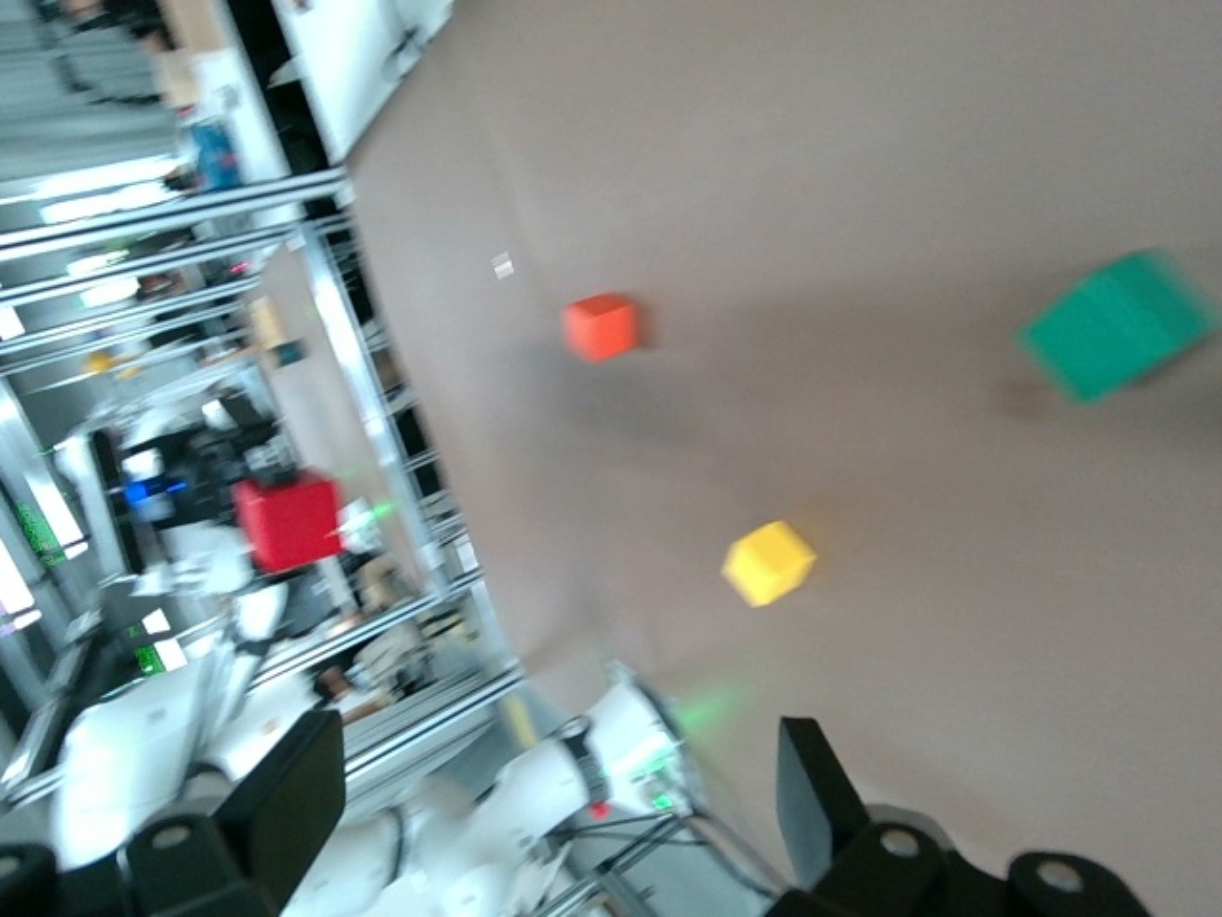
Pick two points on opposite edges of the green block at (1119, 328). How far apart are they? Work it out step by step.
Physical span ~ 5.1 cm
Endpoints: (1087, 277), (1148, 372)
Span in pixels = sqrt((1148 - 1087)**2 + (372 - 277)**2) = 113 px
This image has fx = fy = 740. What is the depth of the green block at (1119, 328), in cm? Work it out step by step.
Distance from the camera = focal length * physical span / span in pixels = 740 * 5.1 / 113 = 33.4 cm
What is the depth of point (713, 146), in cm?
58.2
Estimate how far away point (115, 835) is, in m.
0.657
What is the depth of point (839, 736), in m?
0.739
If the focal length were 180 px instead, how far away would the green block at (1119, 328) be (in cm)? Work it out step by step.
Distance from the camera = focal length * physical span / span in pixels = 180 * 5.1 / 113 = 8.1 cm
